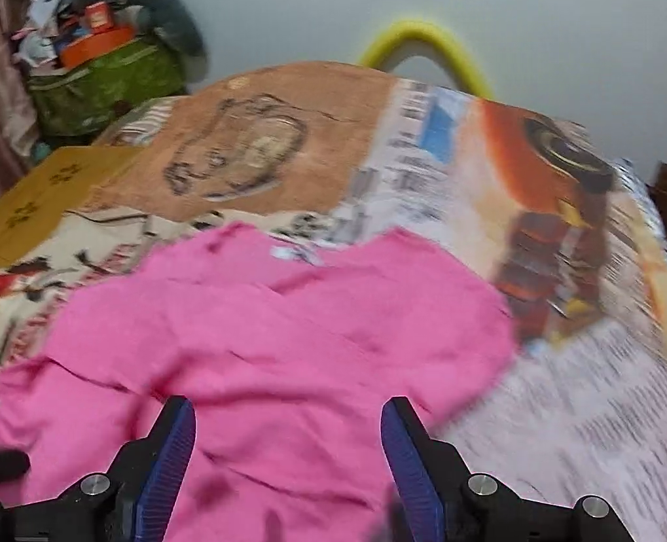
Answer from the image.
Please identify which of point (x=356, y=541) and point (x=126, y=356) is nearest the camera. Point (x=356, y=541)
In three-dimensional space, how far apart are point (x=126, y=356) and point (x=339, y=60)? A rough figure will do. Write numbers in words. One hundred thirty-seven centimetres
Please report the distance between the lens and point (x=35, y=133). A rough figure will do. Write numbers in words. One hundred thirty-nine centimetres
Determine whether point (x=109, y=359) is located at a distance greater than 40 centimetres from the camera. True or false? False
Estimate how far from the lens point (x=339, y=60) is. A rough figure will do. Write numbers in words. One hundred thirty-three centimetres
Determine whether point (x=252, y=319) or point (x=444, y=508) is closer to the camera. Point (x=444, y=508)
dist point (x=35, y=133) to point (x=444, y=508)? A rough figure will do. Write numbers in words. Two hundred one centimetres
